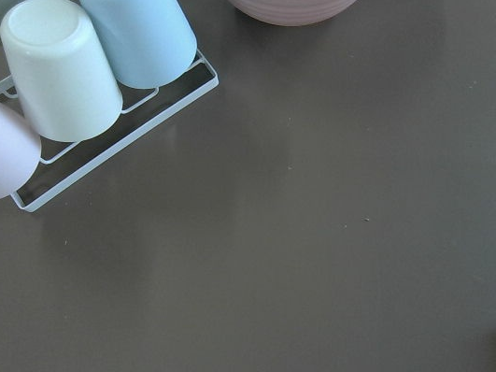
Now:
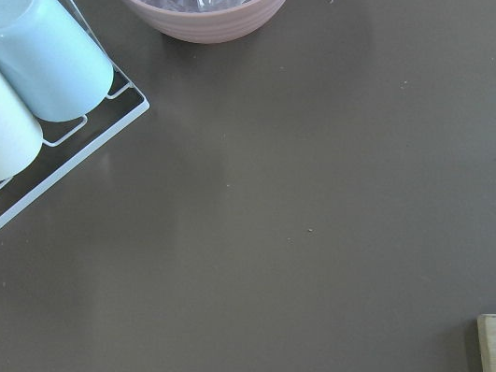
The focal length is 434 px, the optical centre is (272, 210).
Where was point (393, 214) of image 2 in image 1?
[451, 211]
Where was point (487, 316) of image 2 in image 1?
out of view
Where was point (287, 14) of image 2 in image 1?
[359, 3]
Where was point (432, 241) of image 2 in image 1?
[488, 242]
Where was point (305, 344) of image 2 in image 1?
[354, 330]
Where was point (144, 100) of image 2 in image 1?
[214, 77]
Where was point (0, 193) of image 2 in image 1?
[68, 154]
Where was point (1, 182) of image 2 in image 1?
[71, 143]
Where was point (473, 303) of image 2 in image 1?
out of view
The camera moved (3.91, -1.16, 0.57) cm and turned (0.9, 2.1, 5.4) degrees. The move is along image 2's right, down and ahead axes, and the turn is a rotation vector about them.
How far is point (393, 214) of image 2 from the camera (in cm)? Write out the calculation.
Same point in image 1: (451, 211)
Lens distortion: small
With the camera's turn undone = (451, 211) rotated by (-0.9, -2.1, -5.4) degrees = (432, 202)
Shift in x = 432 − 393 = 39 px
Pixels from centre = 432 − 272 = 160 px
Depth = (focal length × move right − pixels from centre × move ahead) ÷ shift = (434 × 3.91 − 160 × 0.57) ÷ 39 = (1696.94 − 91.2) ÷ 39 = 1605.74 ÷ 39 = 41.2 cm
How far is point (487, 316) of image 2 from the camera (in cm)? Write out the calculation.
Same point in image 1: out of view, so can't triangulate
Depth by eye ≈ 37.4 cm
